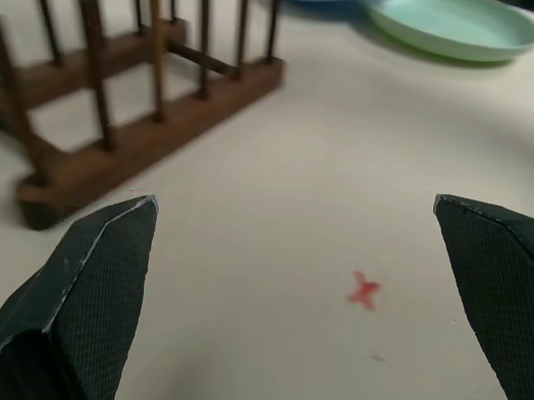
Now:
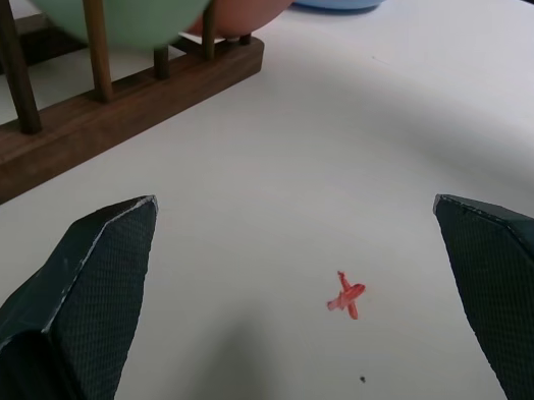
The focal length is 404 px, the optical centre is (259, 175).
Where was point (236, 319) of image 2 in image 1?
[272, 308]
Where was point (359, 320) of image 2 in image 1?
[376, 312]
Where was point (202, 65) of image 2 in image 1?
[234, 85]
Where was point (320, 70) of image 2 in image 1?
[341, 87]
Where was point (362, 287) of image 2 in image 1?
[377, 285]
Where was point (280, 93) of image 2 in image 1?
[305, 109]
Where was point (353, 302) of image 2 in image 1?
[369, 297]
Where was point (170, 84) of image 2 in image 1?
[209, 105]
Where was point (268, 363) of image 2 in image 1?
[299, 345]
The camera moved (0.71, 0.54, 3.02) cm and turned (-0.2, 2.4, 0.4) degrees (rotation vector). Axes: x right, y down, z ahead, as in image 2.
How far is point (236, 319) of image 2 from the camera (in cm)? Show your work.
Same point in image 1: (272, 308)
Lens distortion: small
Corrected for the turn = (272, 308) rotated by (0.2, -2.4, -0.4) degrees = (256, 306)
Parallax in x = 256 - 236 = 20 px
Pixels from centre = 256 - 259 = -3 px
Depth = (focal length × move right - pixels from centre × move ahead) / parallax = (404 × 0.71 - (-3) × 3.02) / 20 = (286.84 - (-9.06)) / 20 = 295.9 / 20 = 14.8 cm
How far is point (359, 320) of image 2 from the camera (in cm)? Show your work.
Same point in image 1: (376, 312)
Lens distortion: small
Corrected for the turn = (376, 312) rotated by (0.2, -2.4, -0.4) degrees = (359, 308)
Parallax in y = 308 - 320 = -12 px
Pixels from centre = 308 - 175 = 133 px
Depth = (focal length × move down - pixels from centre × move ahead) / parallax = (404 × 0.54 - 133 × 3.02) / (-12) = (218.16 - 401.66) / (-12) = -183.5 / (-12) = 15.3 cm
